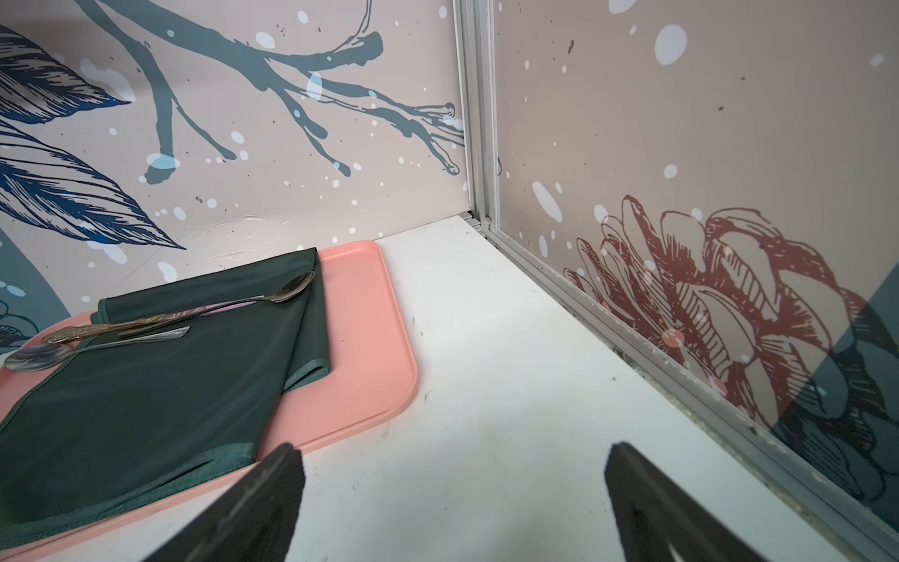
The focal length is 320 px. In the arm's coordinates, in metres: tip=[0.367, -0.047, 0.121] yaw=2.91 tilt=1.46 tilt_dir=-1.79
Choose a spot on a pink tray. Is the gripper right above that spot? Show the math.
Pink tray: pixel (370, 341)
Going straight down, the gripper lands: below the picture
Error right in the picture ≈ -0.083 m
Error up in the picture ≈ 0.163 m
Picture right, in the arm's axes = (cos(yaw), sin(yaw)) = (cos(2.91), sin(2.91)) = (-0.973, 0.230)
Picture up, in the arm's axes = (-sin(yaw), cos(yaw)) = (-0.230, -0.973)
Move = error right × picture right + error up × picture up = -0.083 × (-0.973, 0.230) + 0.163 × (-0.230, -0.973) = (0.043, -0.178) m
Target = tip + move = (0.367, -0.047) + (0.043, -0.178) = (0.410, -0.225) m
Length of the move = √(0.043² + (-0.178)²) = 0.183 m
Lined up (within 0.02 m)? 0.183 ≥ 0.02, so no
